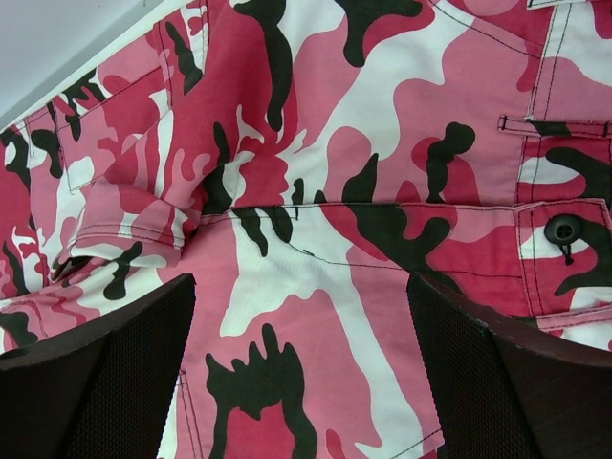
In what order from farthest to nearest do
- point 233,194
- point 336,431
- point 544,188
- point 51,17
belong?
point 51,17, point 233,194, point 336,431, point 544,188

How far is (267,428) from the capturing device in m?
0.288

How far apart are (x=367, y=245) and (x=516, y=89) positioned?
136 millimetres

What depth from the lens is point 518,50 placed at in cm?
23.0

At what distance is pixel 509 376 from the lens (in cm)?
7.7

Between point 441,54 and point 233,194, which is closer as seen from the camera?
point 441,54

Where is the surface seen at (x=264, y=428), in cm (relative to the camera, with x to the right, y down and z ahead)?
(-3.1, 15.5, 29.0)

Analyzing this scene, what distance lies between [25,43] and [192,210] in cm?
28.0

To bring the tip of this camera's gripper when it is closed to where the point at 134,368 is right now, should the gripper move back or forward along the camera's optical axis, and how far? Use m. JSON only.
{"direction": "back", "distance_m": 0.052}

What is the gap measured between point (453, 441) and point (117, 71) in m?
0.399

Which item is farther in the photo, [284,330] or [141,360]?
[284,330]

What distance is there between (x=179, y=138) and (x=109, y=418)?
21.9 cm

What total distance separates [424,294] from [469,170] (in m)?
0.140

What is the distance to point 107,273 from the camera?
0.343 m

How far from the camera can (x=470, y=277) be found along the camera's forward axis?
0.790 feet

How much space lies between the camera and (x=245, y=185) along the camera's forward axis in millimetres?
296

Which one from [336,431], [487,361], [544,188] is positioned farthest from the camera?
[336,431]

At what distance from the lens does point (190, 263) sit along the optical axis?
31.7cm

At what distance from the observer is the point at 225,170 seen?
0.300 metres

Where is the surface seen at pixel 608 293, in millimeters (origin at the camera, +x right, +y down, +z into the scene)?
(176, 36, 213)

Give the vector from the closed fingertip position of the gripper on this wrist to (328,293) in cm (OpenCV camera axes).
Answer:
(1.9, 2.3, 11.5)

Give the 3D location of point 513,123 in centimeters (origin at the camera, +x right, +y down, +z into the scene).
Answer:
(13.1, -6.6, 23.1)

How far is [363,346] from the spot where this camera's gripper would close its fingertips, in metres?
0.121

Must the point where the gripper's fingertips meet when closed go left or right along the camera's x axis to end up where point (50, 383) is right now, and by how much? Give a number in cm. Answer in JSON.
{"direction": "left", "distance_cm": 4.3}

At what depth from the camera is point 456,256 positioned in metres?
0.242

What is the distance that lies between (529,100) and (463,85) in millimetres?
40
